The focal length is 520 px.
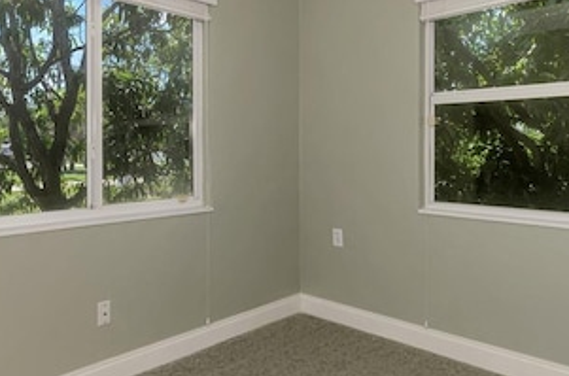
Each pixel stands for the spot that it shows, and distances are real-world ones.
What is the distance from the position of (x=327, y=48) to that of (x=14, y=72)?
6.74ft

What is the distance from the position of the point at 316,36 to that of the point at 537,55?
1323 millimetres

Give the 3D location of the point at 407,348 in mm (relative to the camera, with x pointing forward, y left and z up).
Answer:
(3221, -671, -908)

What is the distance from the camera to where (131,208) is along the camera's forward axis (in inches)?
106

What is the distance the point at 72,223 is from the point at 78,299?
14.4 inches

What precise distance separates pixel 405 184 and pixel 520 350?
3.31 feet

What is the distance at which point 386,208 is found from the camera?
332cm

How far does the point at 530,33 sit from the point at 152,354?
2.60 m

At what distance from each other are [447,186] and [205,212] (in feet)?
4.66

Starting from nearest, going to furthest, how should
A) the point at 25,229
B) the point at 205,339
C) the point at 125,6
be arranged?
the point at 25,229, the point at 125,6, the point at 205,339

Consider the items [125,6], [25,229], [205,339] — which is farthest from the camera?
[205,339]

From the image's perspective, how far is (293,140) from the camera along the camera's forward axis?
11.9ft

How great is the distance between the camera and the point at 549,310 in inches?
111

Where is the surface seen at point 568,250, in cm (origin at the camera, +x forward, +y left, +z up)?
(275, -132, -28)

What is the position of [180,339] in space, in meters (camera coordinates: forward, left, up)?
(2.90, 0.60, -0.83)

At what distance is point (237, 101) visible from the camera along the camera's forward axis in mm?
3176

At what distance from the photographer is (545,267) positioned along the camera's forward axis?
111 inches

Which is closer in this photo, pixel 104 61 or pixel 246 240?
pixel 104 61

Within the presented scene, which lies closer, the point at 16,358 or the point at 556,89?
the point at 16,358

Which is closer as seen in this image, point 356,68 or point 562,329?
point 562,329

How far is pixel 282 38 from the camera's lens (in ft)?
11.4

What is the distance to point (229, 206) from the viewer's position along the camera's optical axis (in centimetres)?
318

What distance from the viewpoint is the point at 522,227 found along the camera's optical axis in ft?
9.44
